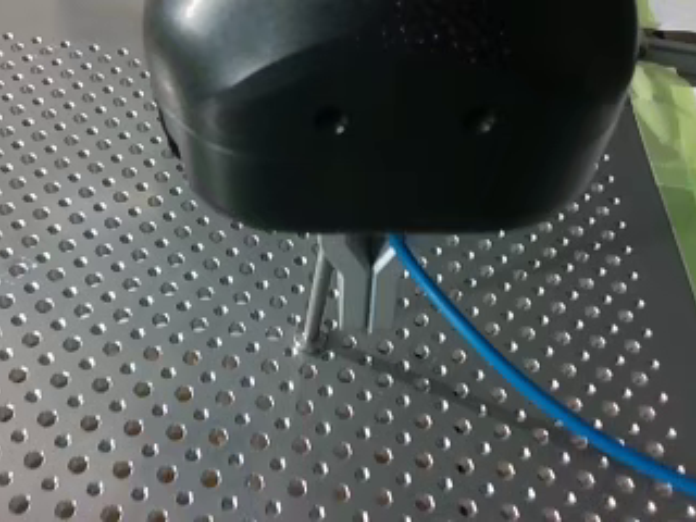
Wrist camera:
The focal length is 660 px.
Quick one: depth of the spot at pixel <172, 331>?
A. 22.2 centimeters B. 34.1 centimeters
B. 34.1 centimeters
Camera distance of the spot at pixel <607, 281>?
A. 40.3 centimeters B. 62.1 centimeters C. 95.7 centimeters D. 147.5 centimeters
A. 40.3 centimeters
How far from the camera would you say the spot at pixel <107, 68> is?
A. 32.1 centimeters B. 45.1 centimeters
B. 45.1 centimeters
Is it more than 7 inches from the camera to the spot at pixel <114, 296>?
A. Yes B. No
A. Yes
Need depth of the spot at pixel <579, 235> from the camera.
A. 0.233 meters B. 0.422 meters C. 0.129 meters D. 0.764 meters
B. 0.422 meters
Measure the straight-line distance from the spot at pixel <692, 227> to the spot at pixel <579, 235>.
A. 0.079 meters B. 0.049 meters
A. 0.079 meters
